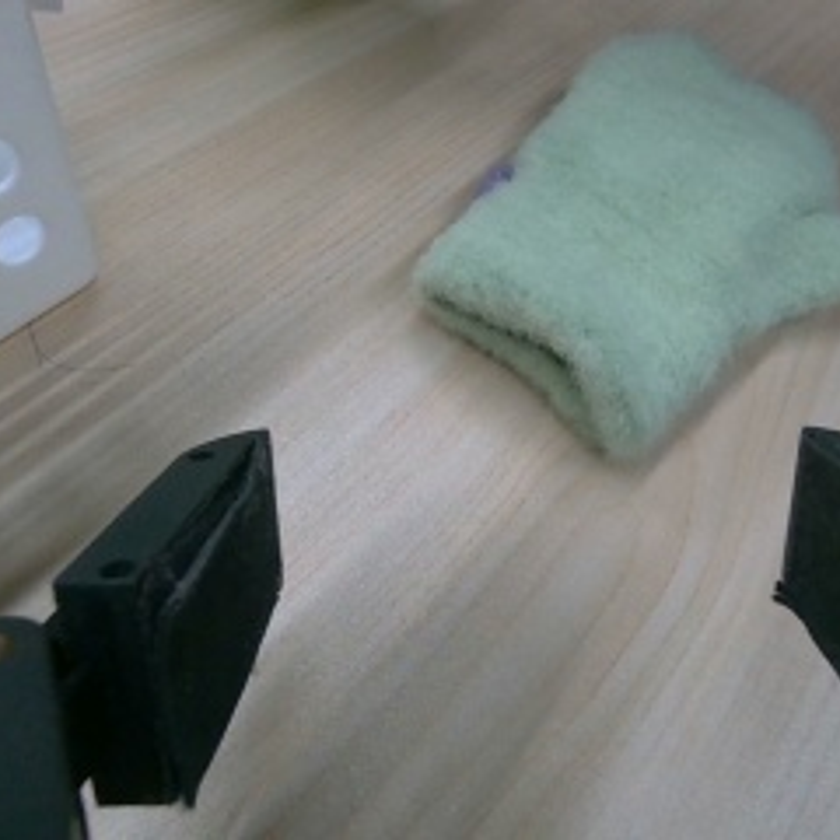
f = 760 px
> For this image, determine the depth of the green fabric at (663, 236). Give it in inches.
6 inches
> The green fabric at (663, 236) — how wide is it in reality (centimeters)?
7 centimeters
